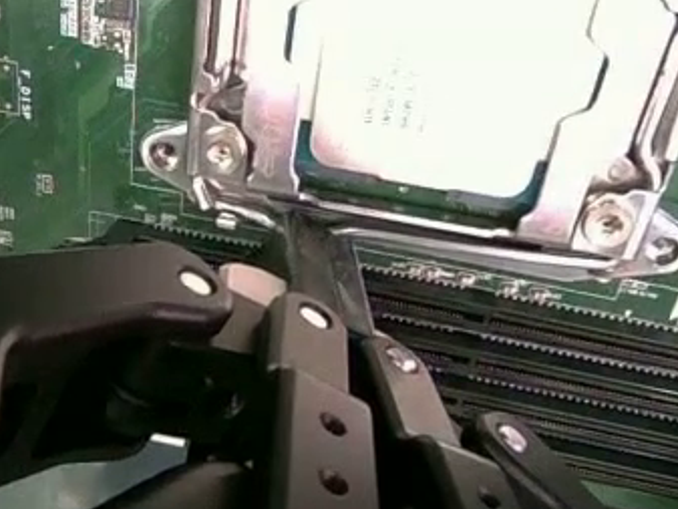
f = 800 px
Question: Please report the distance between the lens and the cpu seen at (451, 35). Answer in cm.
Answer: 13.3

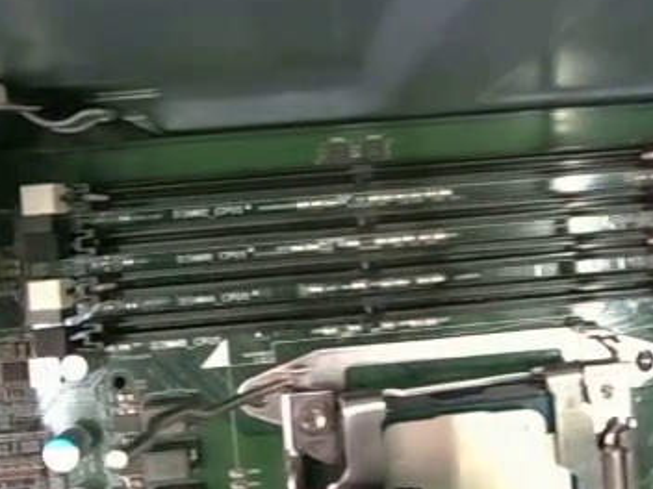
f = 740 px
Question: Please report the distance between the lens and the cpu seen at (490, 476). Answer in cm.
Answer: 17.1

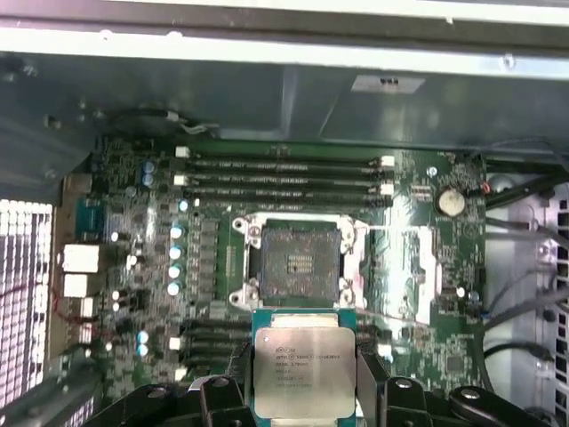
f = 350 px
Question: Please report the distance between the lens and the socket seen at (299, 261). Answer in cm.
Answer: 26.4

